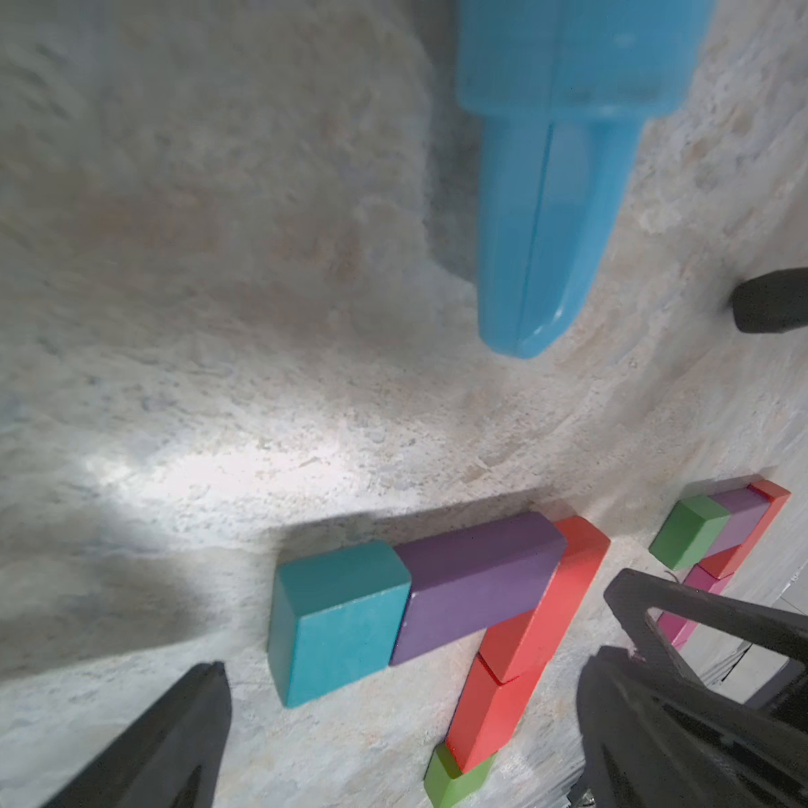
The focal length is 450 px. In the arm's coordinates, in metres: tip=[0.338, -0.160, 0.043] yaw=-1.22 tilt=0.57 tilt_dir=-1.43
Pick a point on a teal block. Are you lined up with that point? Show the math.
Teal block: at (337, 616)
Where the gripper would land: (375, 624)
Offset right in the image ≈ -0.009 m
Offset up in the image ≈ 0.010 m
Image right, in the arm's axes = (cos(yaw), sin(yaw)) = (cos(-1.22), sin(-1.22)) = (0.344, -0.939)
Image up, in the arm's axes = (-sin(yaw), cos(yaw)) = (0.939, 0.344)
Move = offset right × image right + offset up × image up = -0.009 × (0.344, -0.939) + 0.010 × (0.939, 0.344) = (0.006, 0.012) m
Goal = tip + move = (0.338, -0.160) + (0.006, 0.012) = (0.344, -0.148) m
Length of the move = √(0.006² + 0.012²) = 0.013 m
Lined up (within 0.02 m)? 0.013 < 0.02, so yes
